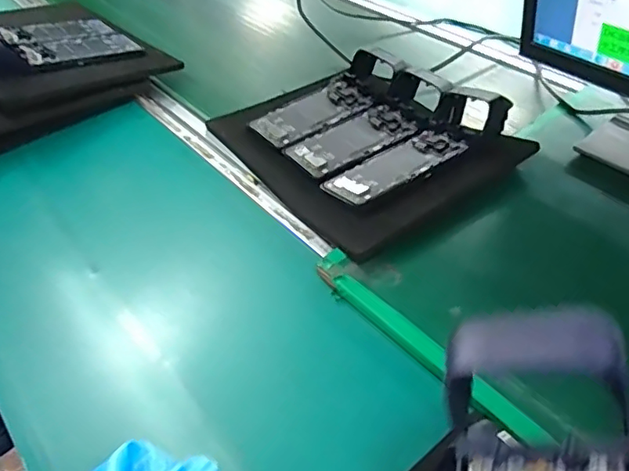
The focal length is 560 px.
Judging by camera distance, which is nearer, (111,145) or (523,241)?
(523,241)

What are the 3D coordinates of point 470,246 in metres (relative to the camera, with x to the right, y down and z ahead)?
(0.155, 0.011, 0.543)

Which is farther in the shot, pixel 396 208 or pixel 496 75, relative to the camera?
pixel 496 75

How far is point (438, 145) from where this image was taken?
60.9 cm

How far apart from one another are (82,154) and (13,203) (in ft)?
0.349

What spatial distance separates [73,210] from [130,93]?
0.214 meters

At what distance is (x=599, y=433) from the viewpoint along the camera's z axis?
0.247 metres

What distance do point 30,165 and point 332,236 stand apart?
416 mm

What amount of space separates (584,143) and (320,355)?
0.432 metres

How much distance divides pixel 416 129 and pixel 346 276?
0.247 metres

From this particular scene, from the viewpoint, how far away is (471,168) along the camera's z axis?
577mm

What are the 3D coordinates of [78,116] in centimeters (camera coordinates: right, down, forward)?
(-31.6, -16.1, 77.1)

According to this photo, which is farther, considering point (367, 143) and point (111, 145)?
point (111, 145)

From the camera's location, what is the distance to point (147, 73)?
0.814m

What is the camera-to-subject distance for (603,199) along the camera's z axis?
1.897 feet

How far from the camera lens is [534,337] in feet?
0.848

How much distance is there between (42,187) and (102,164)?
7.3 centimetres

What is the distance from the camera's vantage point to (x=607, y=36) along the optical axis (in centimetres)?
55.4

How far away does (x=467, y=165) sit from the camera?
1.904ft

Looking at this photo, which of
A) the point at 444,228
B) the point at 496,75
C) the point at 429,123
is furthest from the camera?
the point at 496,75

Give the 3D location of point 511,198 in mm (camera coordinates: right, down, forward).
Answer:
(207, -39, 572)

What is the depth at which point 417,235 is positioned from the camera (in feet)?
1.753

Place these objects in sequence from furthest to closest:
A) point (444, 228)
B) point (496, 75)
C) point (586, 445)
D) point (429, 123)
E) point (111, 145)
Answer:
point (496, 75), point (111, 145), point (429, 123), point (444, 228), point (586, 445)
